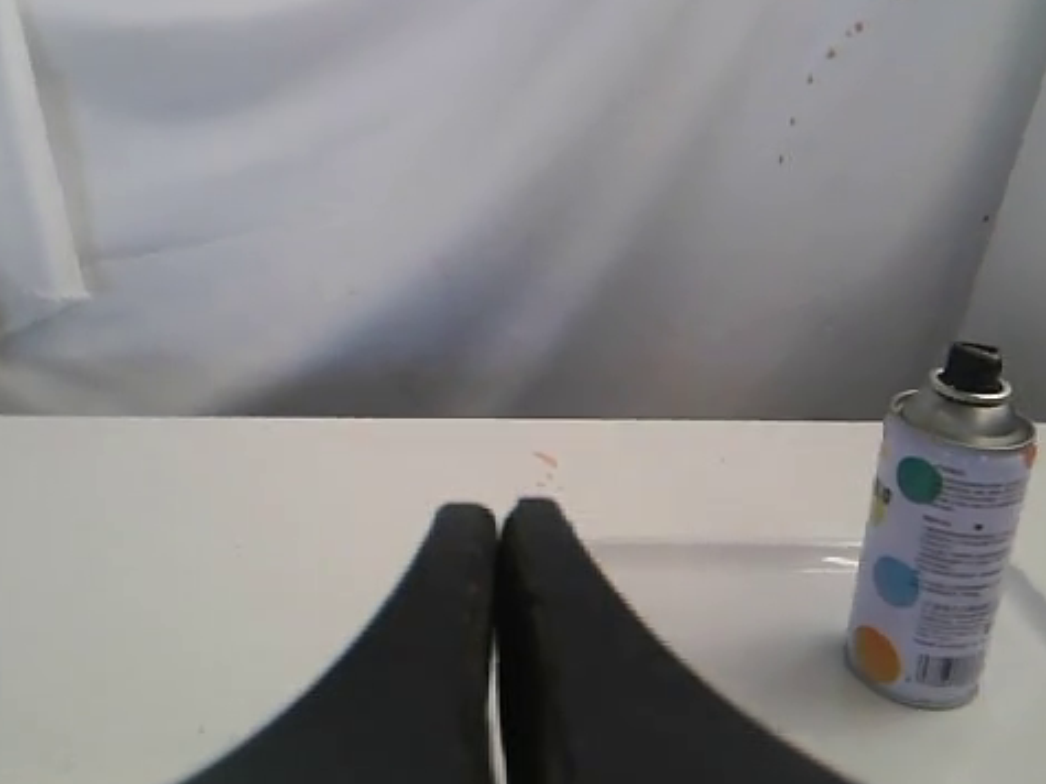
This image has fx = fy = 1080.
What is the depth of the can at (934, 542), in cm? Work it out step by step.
Real span ≈ 17.1 cm
Opposite edges: (896, 701), (982, 346)
Span in the image = √((982 - 896)² + (701 - 346)²) = 365 px
Distance from the camera = focal length · real span / span in the image = 1080 · 17.1 / 365 = 50.6 cm
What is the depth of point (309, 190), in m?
0.894
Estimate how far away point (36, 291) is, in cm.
89.6
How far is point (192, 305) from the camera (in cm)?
92.5
